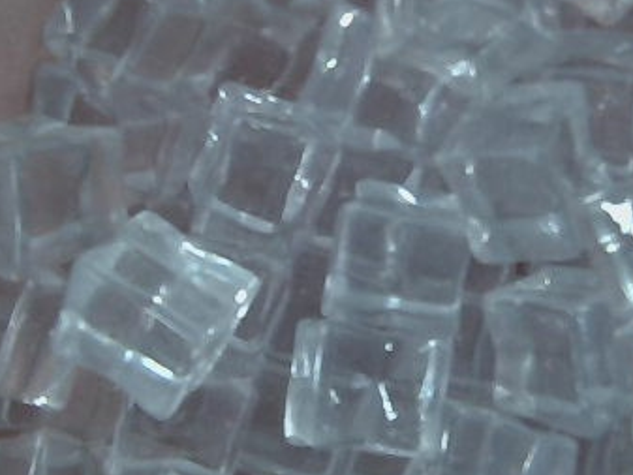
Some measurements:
the spot at (46, 263) depth (millimeters): 143
the spot at (68, 169) z distance from camera (millimeters): 142
the spot at (271, 301) camera depth (millimeters): 156
the spot at (68, 169) distance from the spot at (46, 263) (millimeters): 16
